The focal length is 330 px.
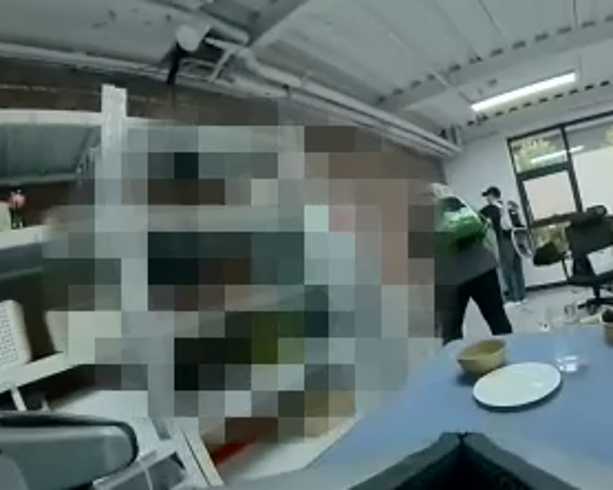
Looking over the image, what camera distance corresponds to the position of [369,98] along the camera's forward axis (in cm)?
377.4

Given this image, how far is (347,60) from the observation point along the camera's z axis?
3.006m

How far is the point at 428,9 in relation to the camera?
7.486 feet

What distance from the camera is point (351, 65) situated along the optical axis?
308.8cm

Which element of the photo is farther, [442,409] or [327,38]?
[327,38]

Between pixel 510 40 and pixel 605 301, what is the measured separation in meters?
2.850

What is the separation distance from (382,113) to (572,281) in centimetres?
263.3

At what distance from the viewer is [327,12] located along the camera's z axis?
2.344m

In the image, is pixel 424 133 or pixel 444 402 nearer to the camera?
pixel 444 402

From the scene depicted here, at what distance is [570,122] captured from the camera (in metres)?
3.676

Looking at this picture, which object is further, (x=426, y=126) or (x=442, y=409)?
(x=426, y=126)

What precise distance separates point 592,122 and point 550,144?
73.0cm

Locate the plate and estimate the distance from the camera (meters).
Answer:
(514,389), 0.449 meters

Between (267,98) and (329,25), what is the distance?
742 mm

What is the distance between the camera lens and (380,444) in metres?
0.475

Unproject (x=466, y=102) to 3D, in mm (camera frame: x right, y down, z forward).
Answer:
(2005, -2013, 4021)

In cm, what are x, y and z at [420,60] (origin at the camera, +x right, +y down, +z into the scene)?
(98.2, -187.1, 302.2)

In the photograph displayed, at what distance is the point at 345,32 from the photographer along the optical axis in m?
2.585
